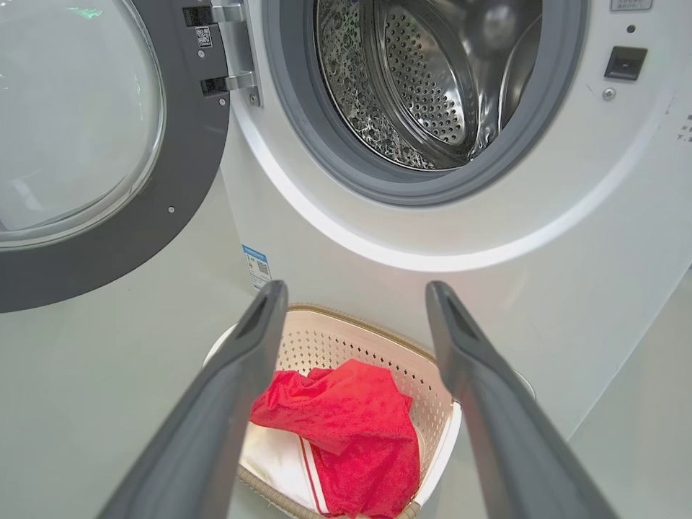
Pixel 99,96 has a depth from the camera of 0.306m.
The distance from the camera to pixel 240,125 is 0.468m.
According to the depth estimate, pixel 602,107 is 0.257m from the camera.
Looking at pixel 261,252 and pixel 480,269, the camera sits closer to pixel 480,269.
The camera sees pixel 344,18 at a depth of 0.586m.
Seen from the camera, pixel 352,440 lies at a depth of 0.378m.
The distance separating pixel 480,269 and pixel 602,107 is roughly 0.173m.
